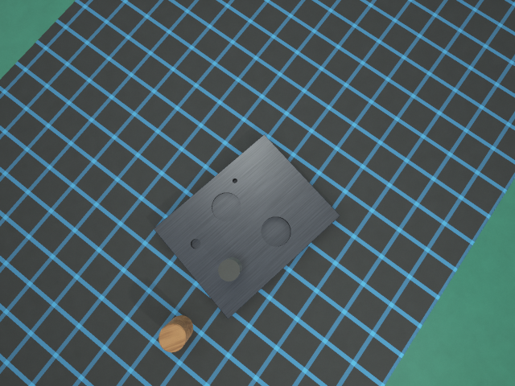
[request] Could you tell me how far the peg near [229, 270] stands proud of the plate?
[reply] 0.042 m
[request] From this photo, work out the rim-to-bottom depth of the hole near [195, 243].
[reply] 0.007 m
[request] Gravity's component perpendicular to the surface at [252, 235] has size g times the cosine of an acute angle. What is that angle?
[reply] 0°
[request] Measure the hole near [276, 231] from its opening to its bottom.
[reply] 0.009 m
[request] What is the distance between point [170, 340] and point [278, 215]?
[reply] 0.184 m
